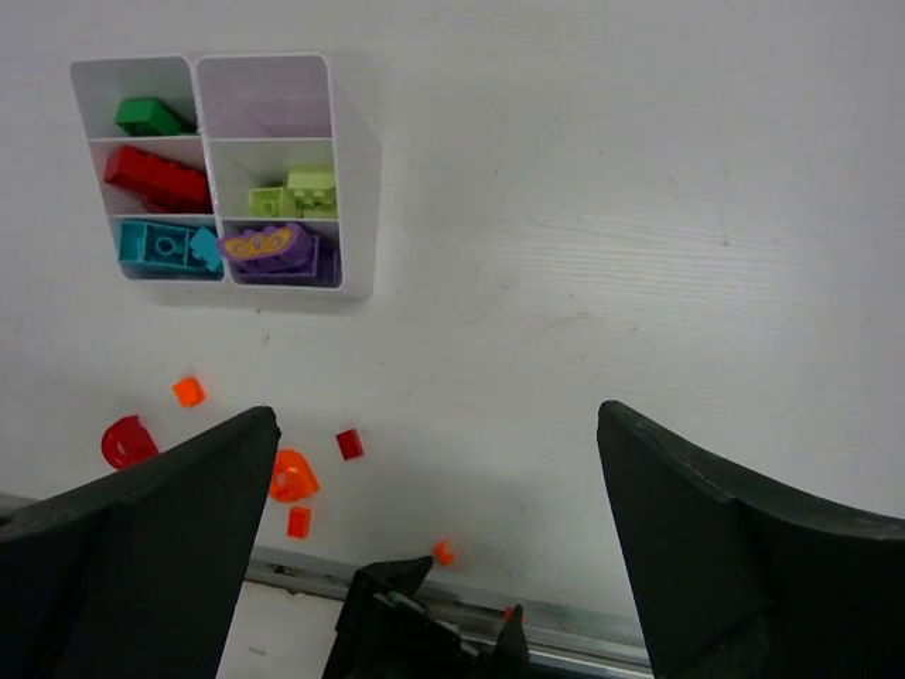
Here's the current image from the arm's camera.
1. Tell me if the gripper is on the right or left side of the small red brick @ (349,444) as shown in the photo.
right
2. Assuming the small red brick @ (349,444) stays put, should the organiser @ (357,184) be carried down or up in the picture to reach it?
down
3. If I nudge the gripper to the left, will it move away from the organiser @ (357,184)?
no
